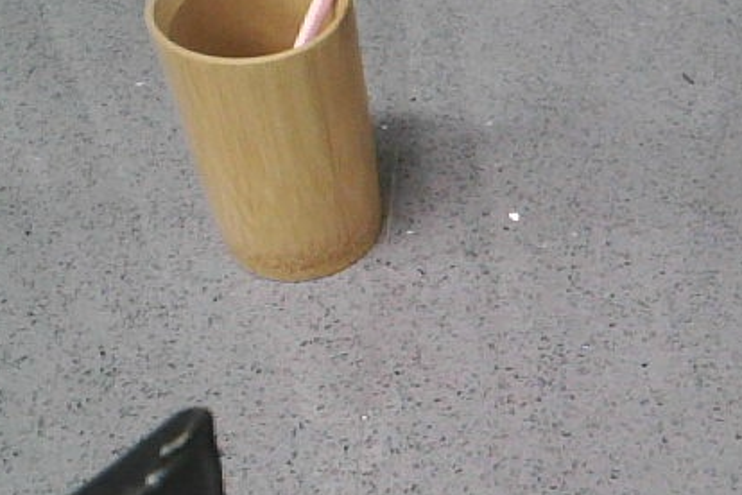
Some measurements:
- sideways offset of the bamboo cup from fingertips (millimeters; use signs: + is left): +86
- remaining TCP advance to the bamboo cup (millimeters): 227
